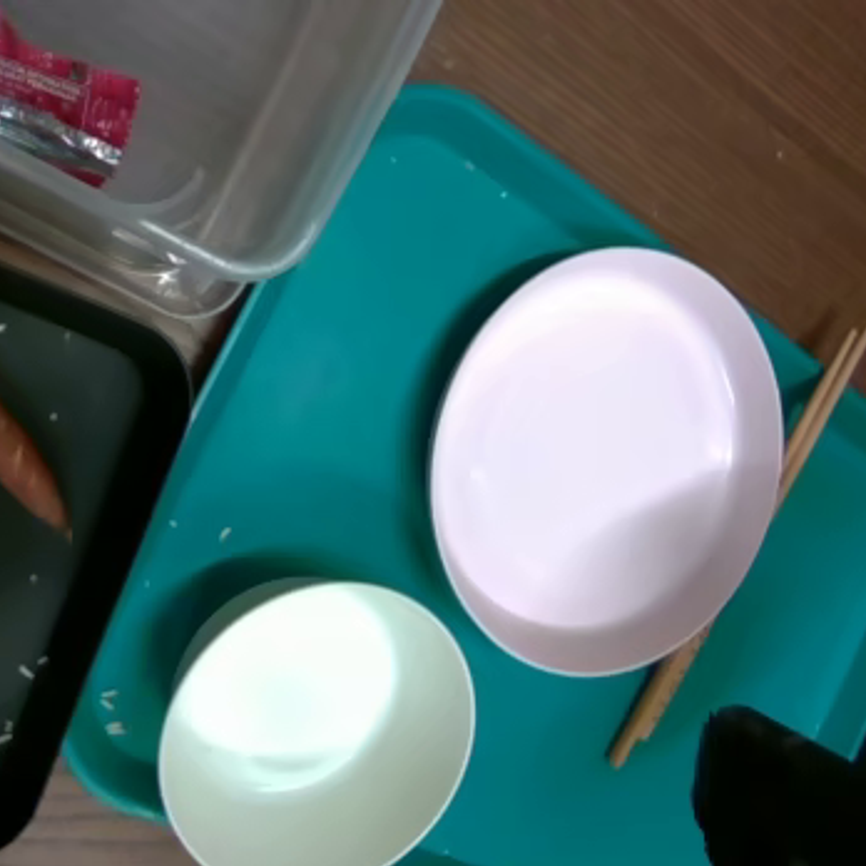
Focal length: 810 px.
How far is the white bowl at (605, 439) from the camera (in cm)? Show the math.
Real size ≈ 18.8 cm
Opposite edges: (607, 250), (607, 673)
Size in the image = 673 − 250 = 423 px
Depth = focal length × real size ÷ size in the image = 810 × 18.8 ÷ 423 = 36.0 cm
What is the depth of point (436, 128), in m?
0.316
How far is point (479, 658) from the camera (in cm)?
36.4
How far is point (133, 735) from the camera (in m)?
0.315
